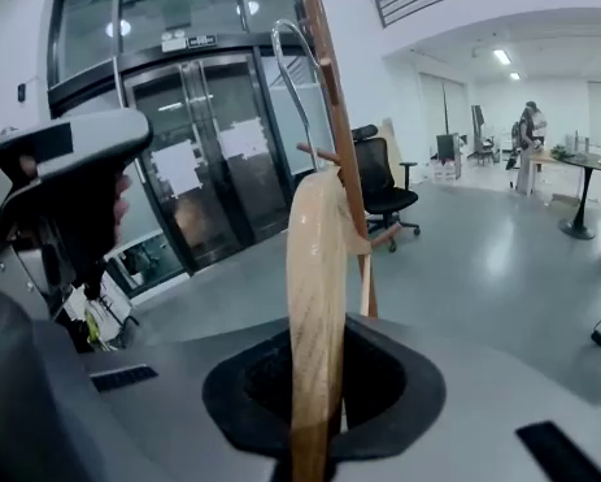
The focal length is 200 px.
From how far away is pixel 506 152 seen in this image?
4.119 m

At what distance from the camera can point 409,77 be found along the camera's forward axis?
9.488 ft

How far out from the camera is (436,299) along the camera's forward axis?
1.233 m

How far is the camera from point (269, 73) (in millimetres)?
2269

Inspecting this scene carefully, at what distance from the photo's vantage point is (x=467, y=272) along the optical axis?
1306mm

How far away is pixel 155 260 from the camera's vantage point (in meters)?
2.445

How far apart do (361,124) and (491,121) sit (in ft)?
18.745

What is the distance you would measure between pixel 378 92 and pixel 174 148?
332.7 centimetres

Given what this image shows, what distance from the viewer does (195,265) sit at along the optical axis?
8.725 ft

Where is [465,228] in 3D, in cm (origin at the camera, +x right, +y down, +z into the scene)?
(190.5, -10.5, 181.1)

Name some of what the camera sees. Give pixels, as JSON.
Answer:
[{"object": "hanger", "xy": [314, 335]}]

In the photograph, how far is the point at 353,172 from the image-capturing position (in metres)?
0.374

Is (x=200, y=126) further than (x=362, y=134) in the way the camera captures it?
Yes

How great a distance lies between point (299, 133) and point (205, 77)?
154.2 centimetres

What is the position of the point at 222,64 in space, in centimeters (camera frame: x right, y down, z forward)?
(-112.0, -224.3, 194.1)

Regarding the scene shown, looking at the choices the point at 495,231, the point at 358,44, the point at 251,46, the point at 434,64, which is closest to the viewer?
the point at 495,231

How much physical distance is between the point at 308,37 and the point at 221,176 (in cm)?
259.2

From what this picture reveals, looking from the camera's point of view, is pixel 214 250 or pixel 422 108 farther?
pixel 422 108
